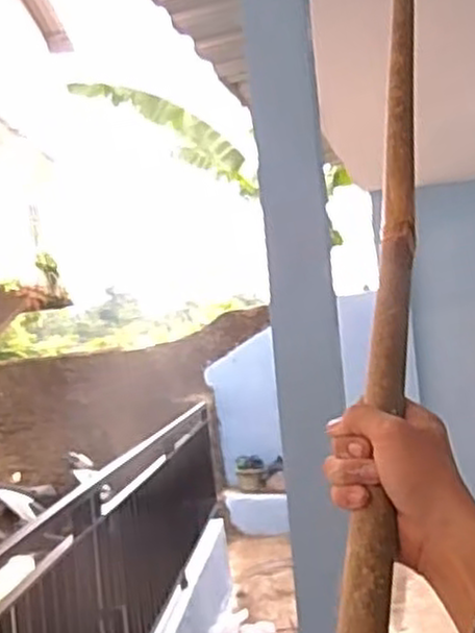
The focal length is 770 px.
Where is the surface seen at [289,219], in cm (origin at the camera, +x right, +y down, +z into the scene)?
(13.9, -26.3, 210.3)

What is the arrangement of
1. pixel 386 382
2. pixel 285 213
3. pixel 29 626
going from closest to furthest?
pixel 386 382, pixel 29 626, pixel 285 213

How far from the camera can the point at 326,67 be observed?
2.40 m

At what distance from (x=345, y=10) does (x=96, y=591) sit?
1889 millimetres

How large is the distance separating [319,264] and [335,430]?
5.296 ft

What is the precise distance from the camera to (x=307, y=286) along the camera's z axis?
6.966 feet

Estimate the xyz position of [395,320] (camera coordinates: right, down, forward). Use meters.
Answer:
(0.117, 0.003, 0.581)

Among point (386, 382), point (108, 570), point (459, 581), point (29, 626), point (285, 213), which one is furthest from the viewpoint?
point (108, 570)

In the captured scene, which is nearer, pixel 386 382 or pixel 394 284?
pixel 386 382

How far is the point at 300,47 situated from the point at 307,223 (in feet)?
1.49

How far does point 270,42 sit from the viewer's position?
1.99m

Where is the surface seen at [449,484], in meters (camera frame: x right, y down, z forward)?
(0.126, 0.100, 0.464)

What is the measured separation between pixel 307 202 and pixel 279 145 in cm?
17.0

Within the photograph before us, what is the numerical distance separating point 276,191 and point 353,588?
1.73 metres

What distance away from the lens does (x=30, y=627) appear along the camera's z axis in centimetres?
187.0

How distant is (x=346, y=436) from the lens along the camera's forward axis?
51.6cm

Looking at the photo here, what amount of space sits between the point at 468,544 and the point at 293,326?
5.550 ft

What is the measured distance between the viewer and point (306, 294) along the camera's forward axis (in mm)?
2126

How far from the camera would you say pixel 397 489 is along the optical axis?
1.562 ft

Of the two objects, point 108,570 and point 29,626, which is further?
point 108,570

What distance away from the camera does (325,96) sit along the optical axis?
2472mm

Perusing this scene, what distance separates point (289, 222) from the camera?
210.0 cm

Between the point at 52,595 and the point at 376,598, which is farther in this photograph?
the point at 52,595
